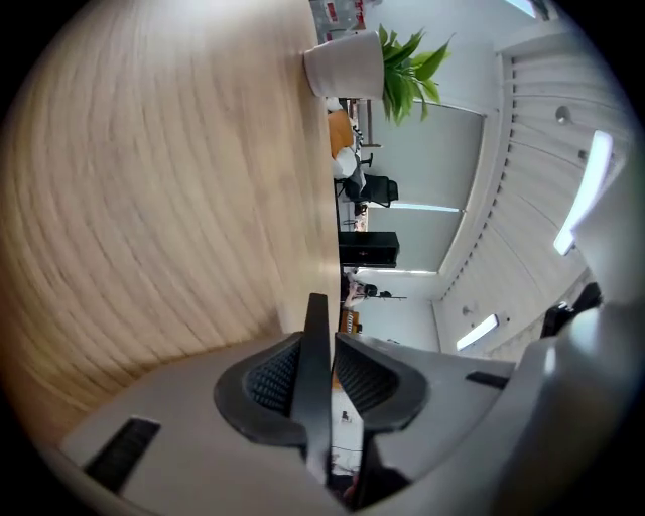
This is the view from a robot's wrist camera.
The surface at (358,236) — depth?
232.3 centimeters
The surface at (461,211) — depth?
231.9 centimeters
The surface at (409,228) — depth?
288.4 centimeters
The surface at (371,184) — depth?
224.4 centimeters
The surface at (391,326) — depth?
368.8 centimeters
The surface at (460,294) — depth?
281.5 centimeters
